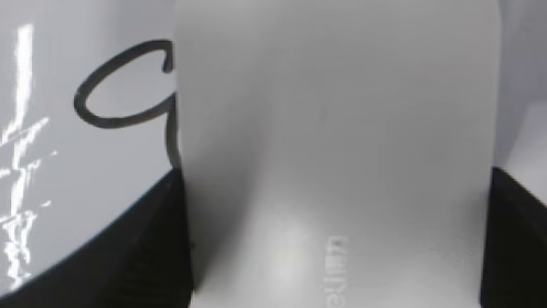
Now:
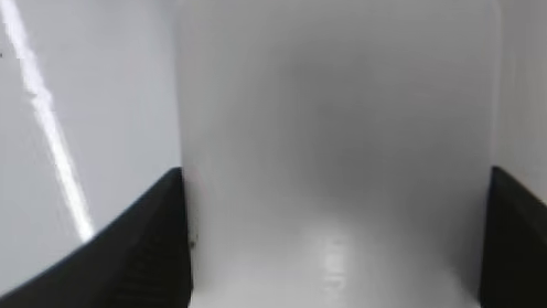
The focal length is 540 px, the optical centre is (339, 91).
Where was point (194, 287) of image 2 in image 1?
moved
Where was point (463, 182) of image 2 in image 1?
moved
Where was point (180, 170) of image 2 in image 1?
on the gripper
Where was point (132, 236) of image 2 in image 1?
on the gripper
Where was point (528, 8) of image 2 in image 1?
out of view
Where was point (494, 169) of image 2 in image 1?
on the gripper
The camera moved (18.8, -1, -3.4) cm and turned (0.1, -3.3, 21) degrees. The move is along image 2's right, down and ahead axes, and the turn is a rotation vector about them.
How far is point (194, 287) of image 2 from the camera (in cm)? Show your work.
Match in image 1: it moved, so can't triangulate
Depth by eye ≈ 11.4 cm
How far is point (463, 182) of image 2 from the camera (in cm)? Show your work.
Match in image 1: it moved, so can't triangulate
Depth by eye ≈ 11.1 cm
